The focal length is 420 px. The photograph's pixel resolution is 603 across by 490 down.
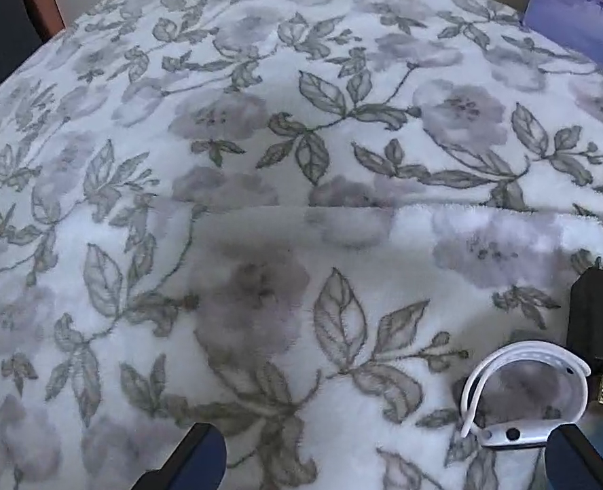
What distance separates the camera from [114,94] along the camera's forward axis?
31.6 cm

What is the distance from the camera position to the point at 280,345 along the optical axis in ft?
0.628

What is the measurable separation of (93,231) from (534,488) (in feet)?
0.927

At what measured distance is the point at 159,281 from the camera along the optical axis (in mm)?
217

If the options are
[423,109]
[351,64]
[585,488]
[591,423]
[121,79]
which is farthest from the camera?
[121,79]

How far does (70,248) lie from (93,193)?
4.1cm

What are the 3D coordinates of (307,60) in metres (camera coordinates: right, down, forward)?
(0.000, -0.140, 0.297)

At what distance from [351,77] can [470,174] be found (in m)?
0.114

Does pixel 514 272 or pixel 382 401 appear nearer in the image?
pixel 382 401

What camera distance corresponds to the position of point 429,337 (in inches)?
7.23

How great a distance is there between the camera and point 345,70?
0.285 metres

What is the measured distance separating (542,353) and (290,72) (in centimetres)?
25.0

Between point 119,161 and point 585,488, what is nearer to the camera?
point 585,488

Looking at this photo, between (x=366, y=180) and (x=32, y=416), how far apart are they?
0.778ft

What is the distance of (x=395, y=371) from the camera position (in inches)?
7.00

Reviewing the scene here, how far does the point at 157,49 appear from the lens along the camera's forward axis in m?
0.343

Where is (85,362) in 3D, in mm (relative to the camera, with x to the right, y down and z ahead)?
(-122, 58, 202)

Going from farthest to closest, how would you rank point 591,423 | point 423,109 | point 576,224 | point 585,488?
point 423,109
point 576,224
point 591,423
point 585,488

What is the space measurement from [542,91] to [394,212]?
0.565 feet

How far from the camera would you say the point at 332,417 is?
17.2 centimetres

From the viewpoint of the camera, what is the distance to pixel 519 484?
0.467 ft

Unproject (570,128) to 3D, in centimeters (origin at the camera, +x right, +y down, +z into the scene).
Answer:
(17.9, -8.9, 23.9)

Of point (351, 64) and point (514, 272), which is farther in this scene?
point (351, 64)
